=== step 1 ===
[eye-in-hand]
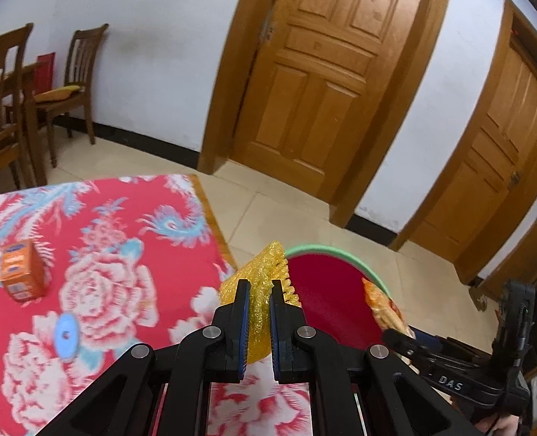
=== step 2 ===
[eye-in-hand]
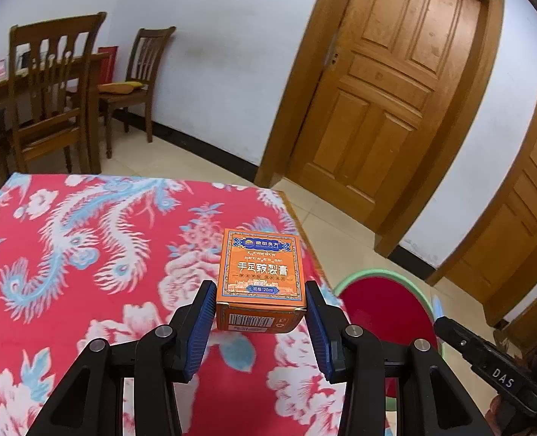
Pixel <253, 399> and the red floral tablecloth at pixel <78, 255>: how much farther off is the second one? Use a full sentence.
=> Taking pixel <253, 399> as the reference, the red floral tablecloth at pixel <78, 255> is farther away by 4.6 centimetres.
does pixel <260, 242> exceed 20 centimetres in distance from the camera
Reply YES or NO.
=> NO
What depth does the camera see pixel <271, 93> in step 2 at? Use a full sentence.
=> In camera coordinates, pixel <271, 93> in step 2 has a depth of 119.6 centimetres.
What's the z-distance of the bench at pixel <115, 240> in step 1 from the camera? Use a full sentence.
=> From the lens, the bench at pixel <115, 240> in step 1 is about 23.9 centimetres away.
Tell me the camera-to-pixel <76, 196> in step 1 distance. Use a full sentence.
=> The camera sees pixel <76, 196> in step 1 at a depth of 26.5 centimetres.
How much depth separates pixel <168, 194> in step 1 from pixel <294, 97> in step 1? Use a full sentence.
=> Relative to the camera, pixel <294, 97> in step 1 is deeper than pixel <168, 194> in step 1 by 94.2 centimetres.
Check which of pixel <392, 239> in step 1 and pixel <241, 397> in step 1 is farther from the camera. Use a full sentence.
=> Looking at pixel <392, 239> in step 1 and pixel <241, 397> in step 1, the one further back is pixel <392, 239> in step 1.
